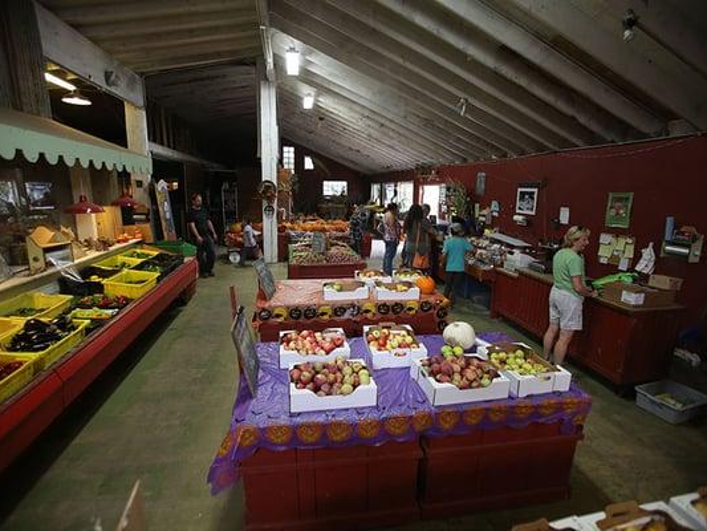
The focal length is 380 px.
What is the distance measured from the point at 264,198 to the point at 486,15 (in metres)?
7.23

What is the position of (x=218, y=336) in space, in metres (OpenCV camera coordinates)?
(-2.03, 1.06, 5.68)

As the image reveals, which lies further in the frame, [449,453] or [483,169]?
[483,169]

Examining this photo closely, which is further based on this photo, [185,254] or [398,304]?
[185,254]

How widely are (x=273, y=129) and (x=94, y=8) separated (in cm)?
524

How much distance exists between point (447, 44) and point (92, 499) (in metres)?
6.16

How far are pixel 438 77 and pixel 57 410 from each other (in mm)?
5995

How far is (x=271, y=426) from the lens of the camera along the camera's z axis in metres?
2.26

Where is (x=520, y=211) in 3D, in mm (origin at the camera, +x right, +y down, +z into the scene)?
(3140, -1010, 7151)

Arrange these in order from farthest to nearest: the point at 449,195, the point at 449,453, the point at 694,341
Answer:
the point at 449,195
the point at 694,341
the point at 449,453

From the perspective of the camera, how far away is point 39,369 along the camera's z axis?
3046 millimetres

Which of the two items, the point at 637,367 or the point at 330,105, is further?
the point at 330,105

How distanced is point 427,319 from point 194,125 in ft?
48.0

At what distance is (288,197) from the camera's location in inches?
525

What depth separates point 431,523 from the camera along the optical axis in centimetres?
259

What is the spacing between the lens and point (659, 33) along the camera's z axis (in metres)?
3.17

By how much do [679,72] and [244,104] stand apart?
12.9m

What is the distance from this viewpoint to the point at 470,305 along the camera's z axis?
7.15m

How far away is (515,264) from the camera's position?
5954 mm

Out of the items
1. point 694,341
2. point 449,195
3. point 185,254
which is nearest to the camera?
point 694,341

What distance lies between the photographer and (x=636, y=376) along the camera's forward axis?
414 cm

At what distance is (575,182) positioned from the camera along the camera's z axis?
5.75 metres

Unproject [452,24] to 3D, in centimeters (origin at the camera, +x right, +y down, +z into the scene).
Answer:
(120, -290, 458)
